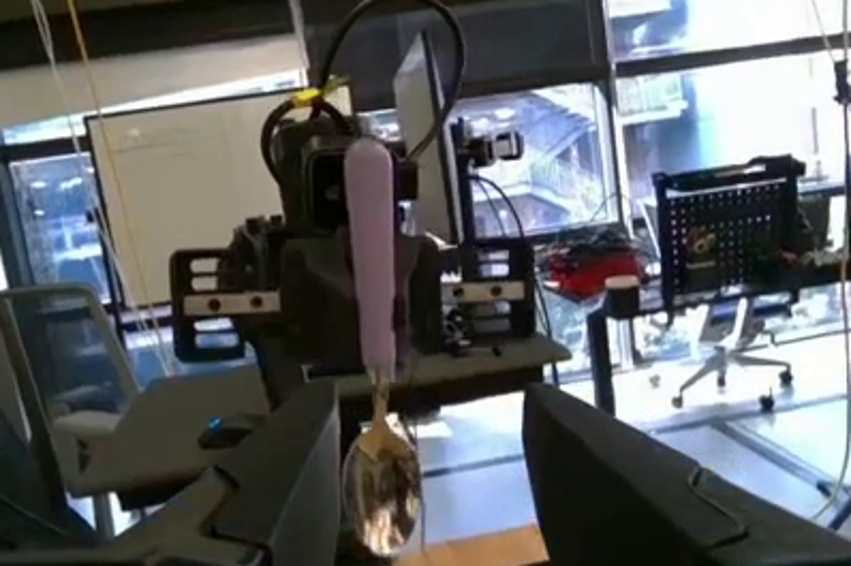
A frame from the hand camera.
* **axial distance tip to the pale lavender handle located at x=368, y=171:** 167 mm.
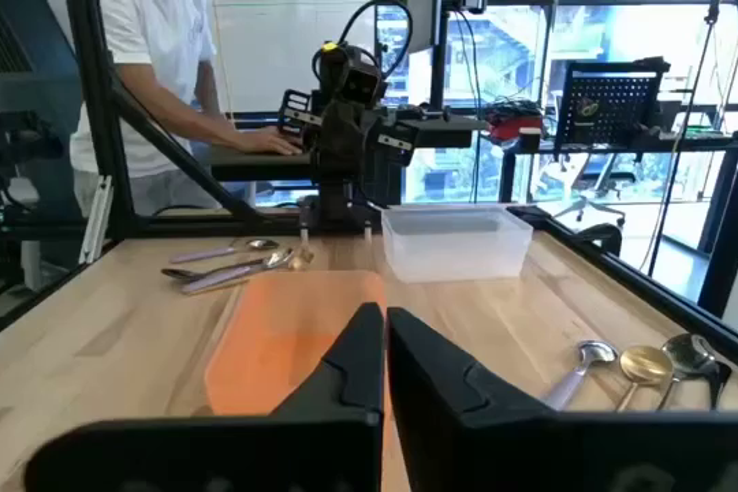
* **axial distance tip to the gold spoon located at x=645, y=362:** 231 mm.
